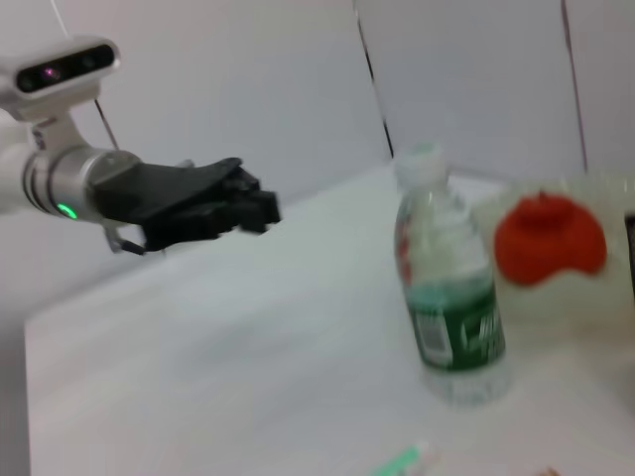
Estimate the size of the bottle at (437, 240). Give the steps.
True size ≈ 17.3 cm
Opposite edges: (414, 148), (478, 402)
Size in pixels = √((478 - 414)² + (402 - 148)²) = 262 px
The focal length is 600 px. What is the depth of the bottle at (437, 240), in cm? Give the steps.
Depth = focal length · true size / size in pixels = 600 · 17.3 / 262 = 39.6 cm
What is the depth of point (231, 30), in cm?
82.2
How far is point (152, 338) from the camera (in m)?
0.630
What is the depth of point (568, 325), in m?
0.453
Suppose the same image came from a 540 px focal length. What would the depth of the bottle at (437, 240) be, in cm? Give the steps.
Depth = focal length · true size / size in pixels = 540 · 17.3 / 262 = 35.7 cm
